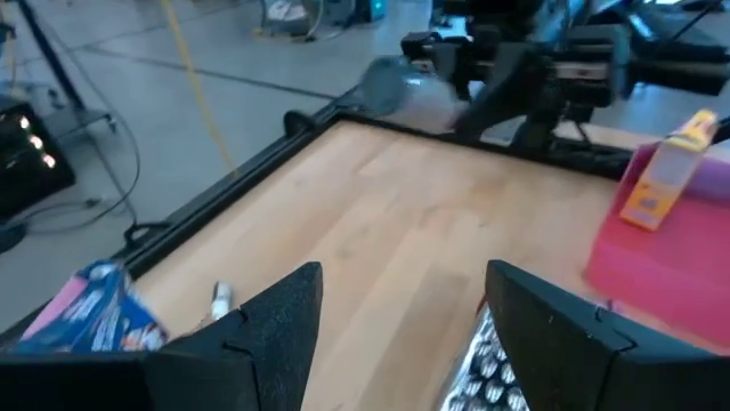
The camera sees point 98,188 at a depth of 2.10 m.
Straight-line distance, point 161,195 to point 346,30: 3.46 m.
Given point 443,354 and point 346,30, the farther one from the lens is point 346,30.
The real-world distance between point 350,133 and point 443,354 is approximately 0.46 m.
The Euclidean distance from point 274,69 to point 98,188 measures 2.07 m.
